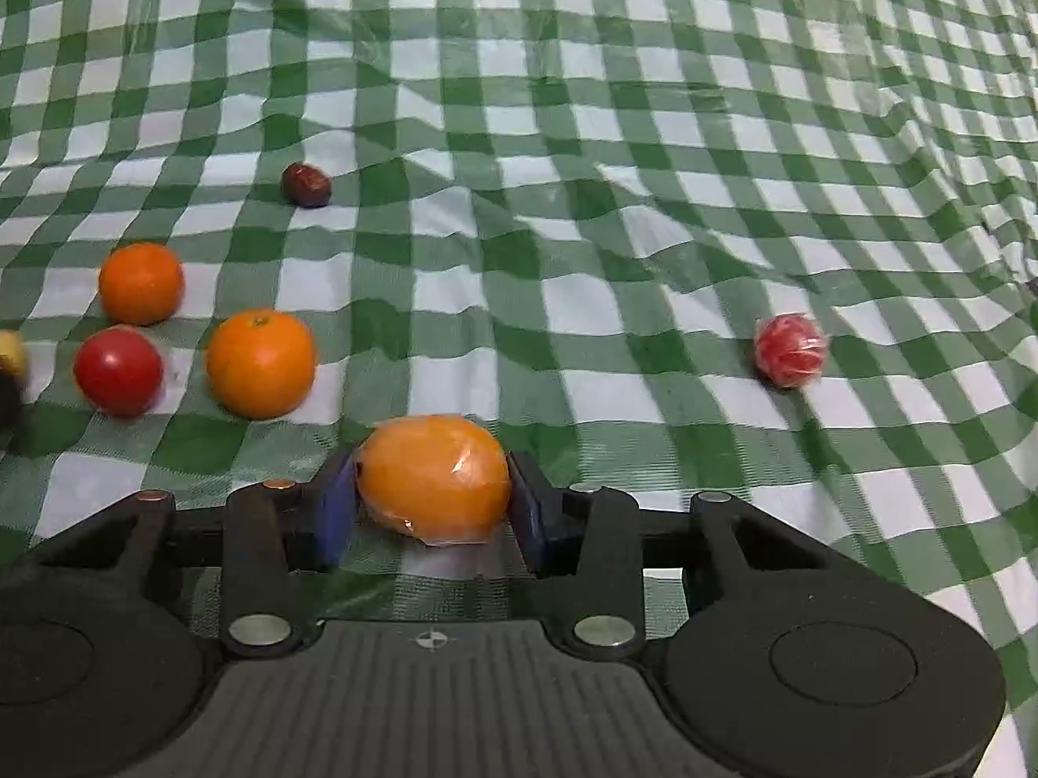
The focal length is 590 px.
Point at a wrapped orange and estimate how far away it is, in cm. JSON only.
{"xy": [433, 478], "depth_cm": 12.1}
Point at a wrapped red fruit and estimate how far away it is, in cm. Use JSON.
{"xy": [789, 349], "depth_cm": 20.3}
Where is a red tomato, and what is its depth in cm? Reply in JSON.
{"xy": [119, 371], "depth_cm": 17.0}
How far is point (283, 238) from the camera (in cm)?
26.5
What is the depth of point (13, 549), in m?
0.129
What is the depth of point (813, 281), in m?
0.272
